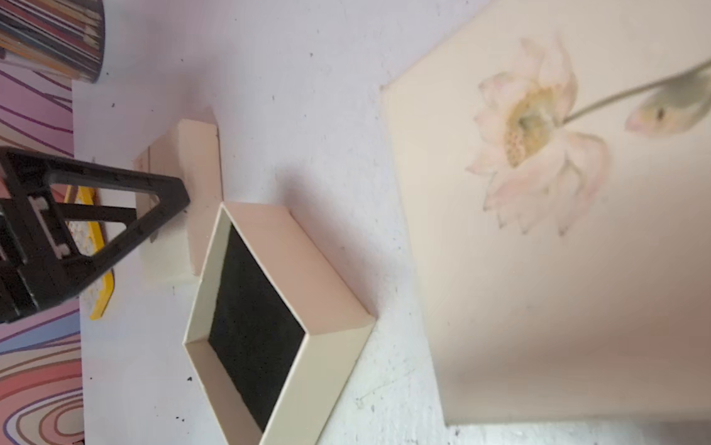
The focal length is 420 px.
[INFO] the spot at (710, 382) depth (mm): 62
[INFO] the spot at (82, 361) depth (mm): 565
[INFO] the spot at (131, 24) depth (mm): 431
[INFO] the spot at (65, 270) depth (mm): 232
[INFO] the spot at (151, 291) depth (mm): 387
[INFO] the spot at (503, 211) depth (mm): 96
